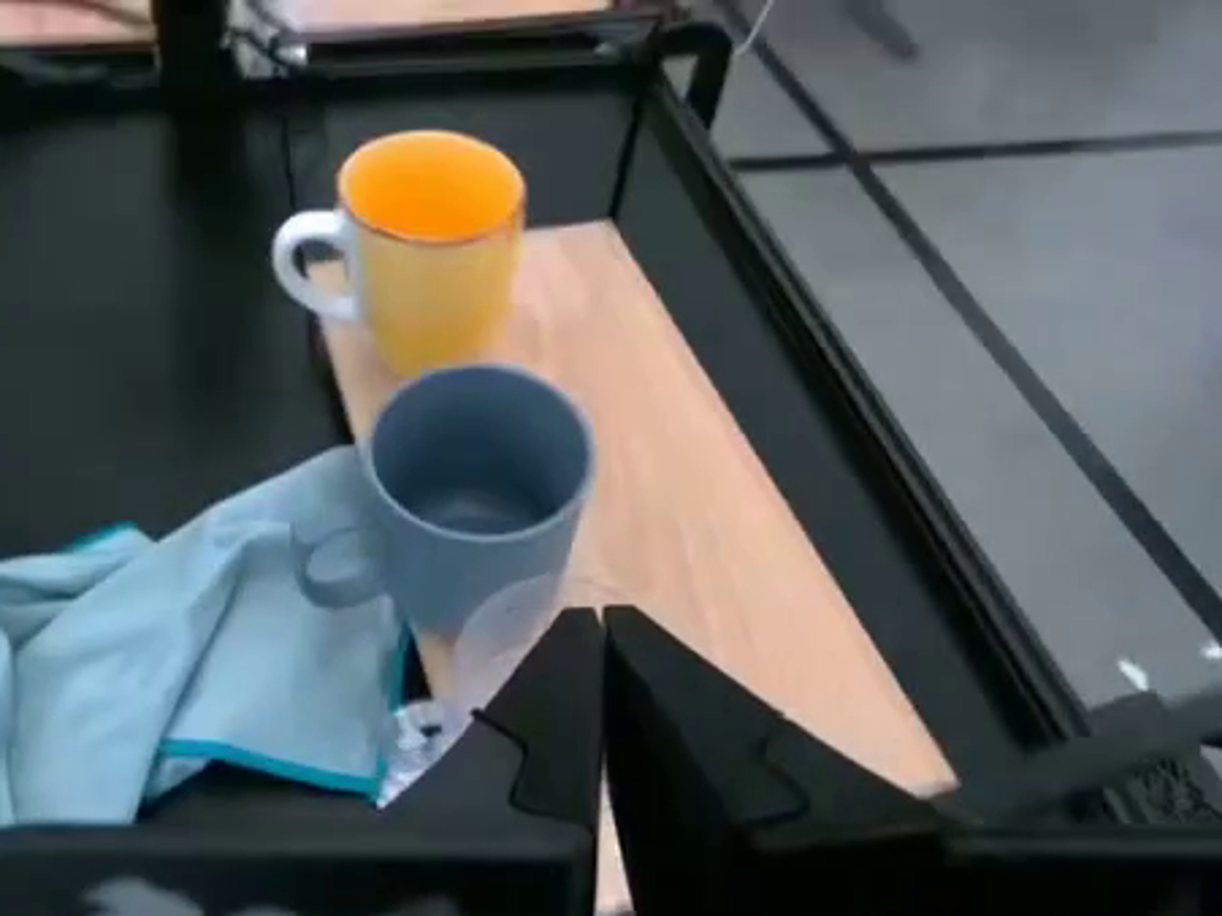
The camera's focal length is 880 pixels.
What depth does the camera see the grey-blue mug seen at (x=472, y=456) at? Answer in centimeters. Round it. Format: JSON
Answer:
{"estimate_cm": 38}
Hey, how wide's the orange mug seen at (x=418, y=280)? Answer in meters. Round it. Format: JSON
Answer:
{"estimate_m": 0.10}
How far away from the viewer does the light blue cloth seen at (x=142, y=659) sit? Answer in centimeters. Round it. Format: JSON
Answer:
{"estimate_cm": 37}
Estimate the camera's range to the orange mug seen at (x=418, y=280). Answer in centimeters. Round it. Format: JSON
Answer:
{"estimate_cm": 39}
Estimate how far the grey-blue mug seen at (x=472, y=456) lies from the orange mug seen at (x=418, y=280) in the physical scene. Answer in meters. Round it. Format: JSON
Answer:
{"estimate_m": 0.08}
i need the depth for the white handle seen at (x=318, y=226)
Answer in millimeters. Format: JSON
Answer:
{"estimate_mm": 400}
